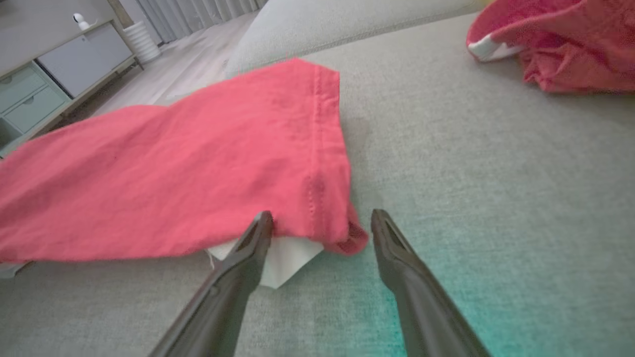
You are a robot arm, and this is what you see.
From point (419, 204), how far is the white tag near (283, 261)? Use inches. Just the number.
2.9
Verify: the white tag near (283, 261) has smaller depth from the camera than the garment near (173, 173).
Yes.
How much is the distance from point (300, 329) to the garment near (173, 173)? Use inches. Just the number.
4.1
Depth-wise, point (159, 157) or point (568, 290): which comes first?
point (568, 290)
How far back from the lens is point (152, 164)? Use inches. Just the number.
5.6
Can you tell me which is farther away, point (202, 159) or point (300, 329)?
point (202, 159)
what depth is point (571, 200) at
Use inches. Just the number.
4.2
How far is point (419, 204) from me, looking through this camera? Use inches. Just the number.
4.9
